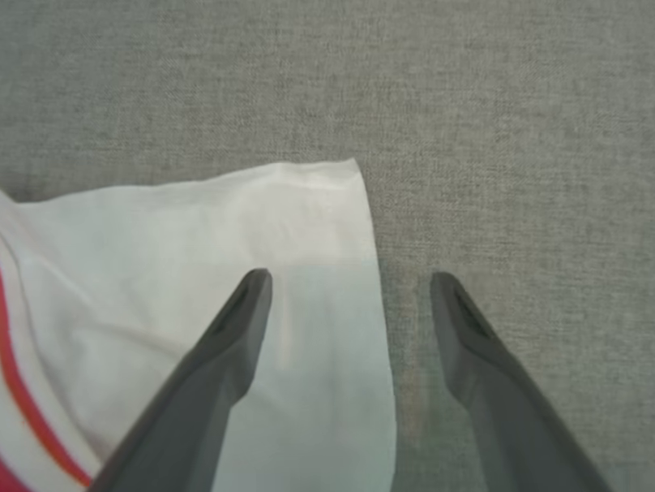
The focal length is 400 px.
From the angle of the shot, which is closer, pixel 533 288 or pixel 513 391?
pixel 513 391

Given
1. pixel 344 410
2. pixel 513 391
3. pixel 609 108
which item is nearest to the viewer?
pixel 513 391

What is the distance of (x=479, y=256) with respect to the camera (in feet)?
0.399

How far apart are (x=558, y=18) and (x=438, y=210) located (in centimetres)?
8.4

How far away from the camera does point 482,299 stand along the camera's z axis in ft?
0.393

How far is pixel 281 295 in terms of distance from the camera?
0.366 ft

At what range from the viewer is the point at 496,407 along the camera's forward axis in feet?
0.230

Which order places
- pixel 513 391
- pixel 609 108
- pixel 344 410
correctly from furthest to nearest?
pixel 609 108 → pixel 344 410 → pixel 513 391

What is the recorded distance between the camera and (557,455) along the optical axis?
2.36 inches

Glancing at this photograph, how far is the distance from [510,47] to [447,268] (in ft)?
0.264

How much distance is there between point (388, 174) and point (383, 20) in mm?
58

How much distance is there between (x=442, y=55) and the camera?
5.29 inches

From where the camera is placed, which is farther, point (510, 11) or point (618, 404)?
point (510, 11)

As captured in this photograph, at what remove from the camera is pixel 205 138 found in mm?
132

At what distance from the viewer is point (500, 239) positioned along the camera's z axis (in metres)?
0.122

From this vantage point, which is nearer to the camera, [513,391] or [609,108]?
[513,391]

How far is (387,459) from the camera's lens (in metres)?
0.112

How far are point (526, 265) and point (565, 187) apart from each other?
29 millimetres

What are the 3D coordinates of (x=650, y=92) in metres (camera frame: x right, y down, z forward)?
(0.109, -0.052, 0.129)

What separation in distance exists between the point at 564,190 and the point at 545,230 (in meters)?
0.015

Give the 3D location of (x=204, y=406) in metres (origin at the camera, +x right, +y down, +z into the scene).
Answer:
(-0.021, 0.027, 0.068)

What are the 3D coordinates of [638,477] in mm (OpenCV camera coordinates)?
(91, 68, 112)
